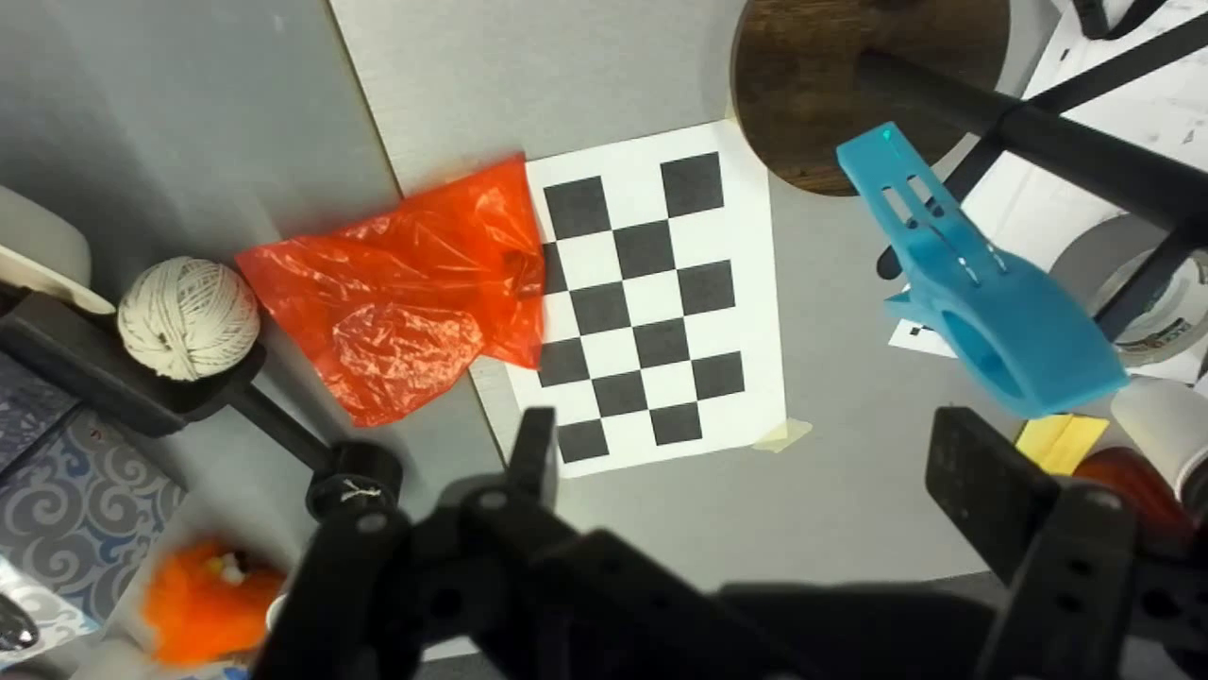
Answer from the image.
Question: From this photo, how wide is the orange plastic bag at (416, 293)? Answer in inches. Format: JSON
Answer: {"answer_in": 7.2}

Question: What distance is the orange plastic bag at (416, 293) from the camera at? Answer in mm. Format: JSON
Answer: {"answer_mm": 481}

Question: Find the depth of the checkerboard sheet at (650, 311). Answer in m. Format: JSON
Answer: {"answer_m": 0.522}

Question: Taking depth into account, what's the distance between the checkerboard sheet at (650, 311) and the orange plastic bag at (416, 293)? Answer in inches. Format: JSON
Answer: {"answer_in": 6.7}

